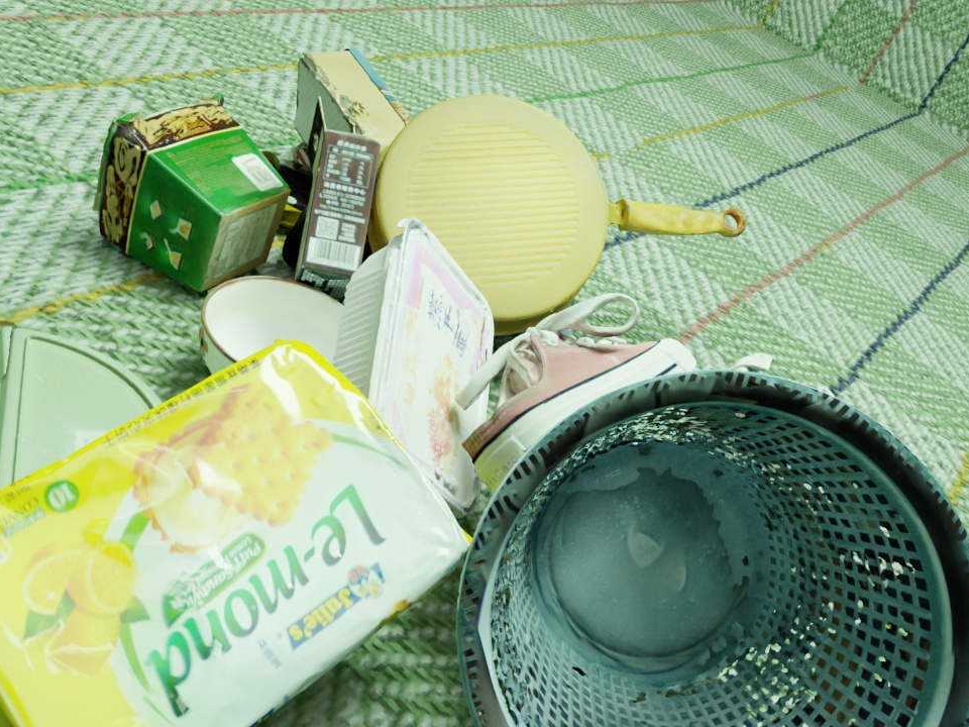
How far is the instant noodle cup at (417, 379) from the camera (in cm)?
62.4
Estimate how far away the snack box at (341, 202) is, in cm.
70.3
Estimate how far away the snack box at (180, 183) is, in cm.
72.5
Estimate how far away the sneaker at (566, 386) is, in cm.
60.1
